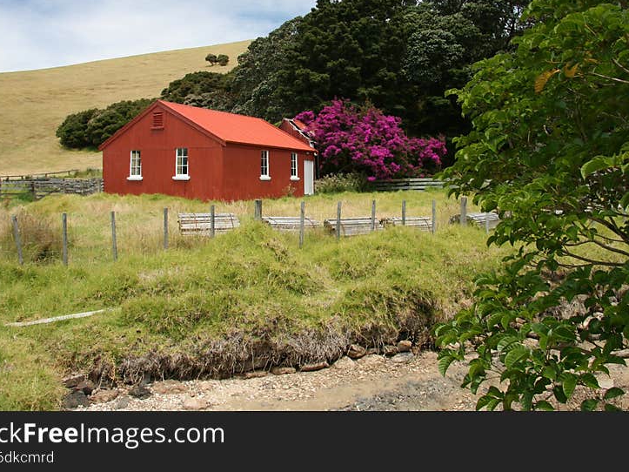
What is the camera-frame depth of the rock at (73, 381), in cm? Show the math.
Edges: (63, 383), (86, 380)
Real span across the line of sight ~ 35.6 cm
Span in the image = sqrt((86 - 63)**2 + (383 - 380)**2) = 23 px
Focal length ~ 500 px
Depth = focal length * real span / span in the image = 500 * 35.6 / 23 = 773.9 cm
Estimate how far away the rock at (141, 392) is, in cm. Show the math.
Edges: (128, 390), (151, 393)
Real span across the line of sight ~ 35.2 cm
Span in the image = sqrt((151 - 128)**2 + (393 - 390)**2) = 23 px
Depth = focal length * real span / span in the image = 500 * 35.2 / 23 = 765.2 cm
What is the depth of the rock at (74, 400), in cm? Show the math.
Edges: (62, 401), (89, 401)
Real span across the line of sight ~ 37.9 cm
Span in the image = 89 - 62 = 27 px
Depth = focal length * real span / span in the image = 500 * 37.9 / 27 = 701.9 cm
